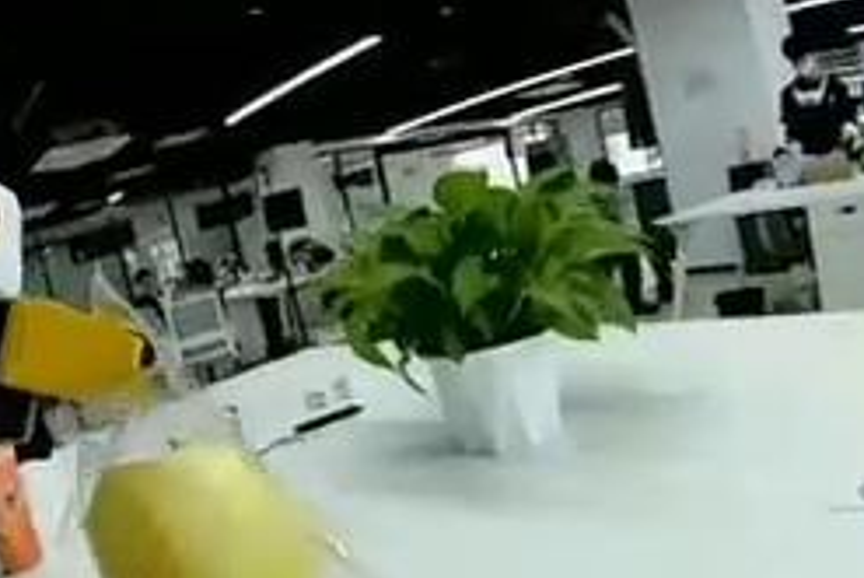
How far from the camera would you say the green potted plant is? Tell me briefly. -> Roughly 0.740 m from the viewpoint.
